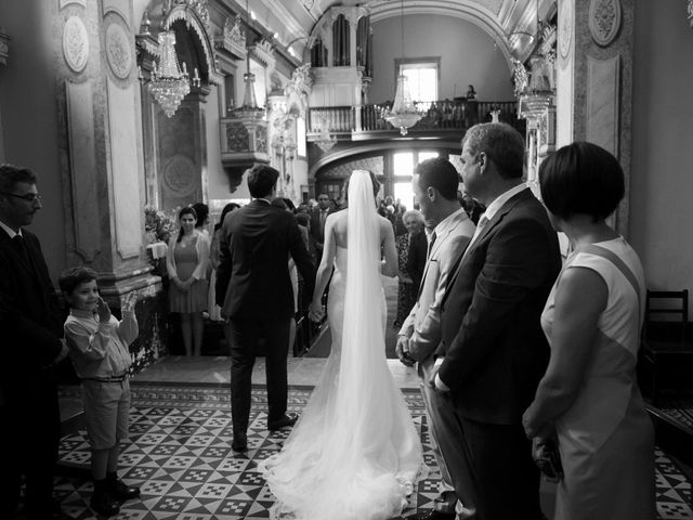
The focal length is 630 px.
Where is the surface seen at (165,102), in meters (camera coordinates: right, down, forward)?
(-2.07, -1.80, 7.25)

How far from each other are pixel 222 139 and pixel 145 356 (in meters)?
5.83

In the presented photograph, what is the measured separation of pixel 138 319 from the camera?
5.45 m

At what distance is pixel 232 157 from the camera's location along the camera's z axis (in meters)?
10.7

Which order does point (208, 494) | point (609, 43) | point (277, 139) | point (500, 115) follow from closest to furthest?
point (208, 494) < point (609, 43) < point (277, 139) < point (500, 115)

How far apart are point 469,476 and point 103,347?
1.82 m

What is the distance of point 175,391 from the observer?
5039 mm

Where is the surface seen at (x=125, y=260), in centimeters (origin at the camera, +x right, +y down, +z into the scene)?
(-186, 0, 532)

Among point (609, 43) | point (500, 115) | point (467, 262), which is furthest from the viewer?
point (500, 115)

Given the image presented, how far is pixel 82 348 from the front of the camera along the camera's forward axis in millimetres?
3010

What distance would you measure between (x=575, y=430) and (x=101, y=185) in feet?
14.5

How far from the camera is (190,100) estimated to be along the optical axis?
967cm

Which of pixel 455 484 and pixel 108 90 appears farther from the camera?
pixel 108 90

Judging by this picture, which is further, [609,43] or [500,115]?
[500,115]

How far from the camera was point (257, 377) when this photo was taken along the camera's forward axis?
17.4 ft

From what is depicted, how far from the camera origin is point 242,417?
3.89 m

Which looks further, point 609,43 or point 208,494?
point 609,43

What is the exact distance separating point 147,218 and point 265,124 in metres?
4.19

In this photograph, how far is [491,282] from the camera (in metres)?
1.93

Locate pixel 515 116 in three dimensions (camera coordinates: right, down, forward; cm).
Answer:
(469, -397, 1753)

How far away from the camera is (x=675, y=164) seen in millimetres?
4973

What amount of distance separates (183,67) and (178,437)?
596 cm

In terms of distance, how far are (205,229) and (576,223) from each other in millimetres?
5626
